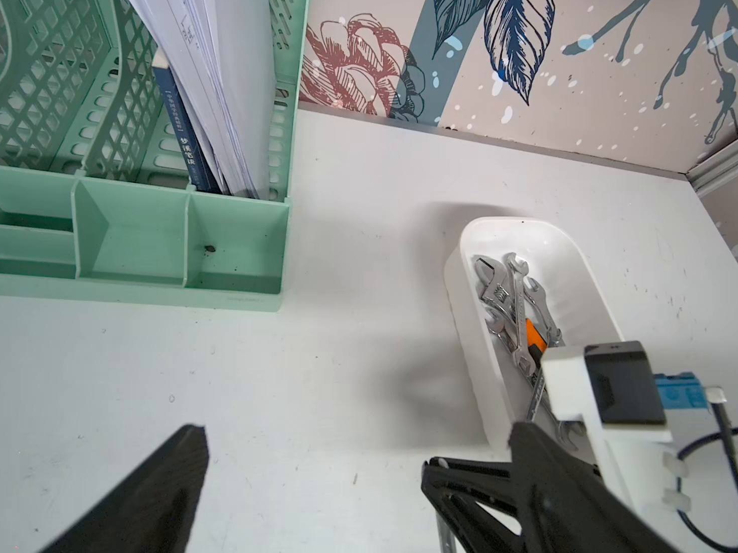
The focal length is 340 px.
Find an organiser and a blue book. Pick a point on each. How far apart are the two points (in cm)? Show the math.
Organiser: pixel (42, 197), depth ≈ 28.1 cm
Blue book: pixel (199, 172), depth ≈ 27.9 cm
Gap across the image ≈ 13.4 cm
Depth gap = 28.1 − 27.9 = 0.2 cm
Straight-line distance = √(gap across the image² + depth gap²) = √(13.4² + 0.2²) = 13.4 cm
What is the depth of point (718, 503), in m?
0.37
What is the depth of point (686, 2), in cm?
46.0
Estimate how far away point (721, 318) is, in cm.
50.3
